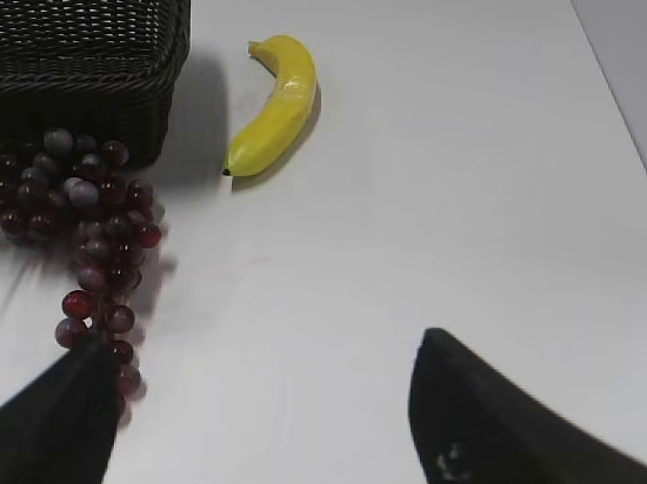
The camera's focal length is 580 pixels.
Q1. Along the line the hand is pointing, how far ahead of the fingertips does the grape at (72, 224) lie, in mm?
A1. Roughly 251 mm.

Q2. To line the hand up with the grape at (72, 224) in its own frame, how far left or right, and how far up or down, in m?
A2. Move 0.121 m to the left and 0.060 m down.

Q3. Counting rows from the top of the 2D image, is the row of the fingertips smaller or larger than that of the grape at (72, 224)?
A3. The row number is larger for the fingertips.

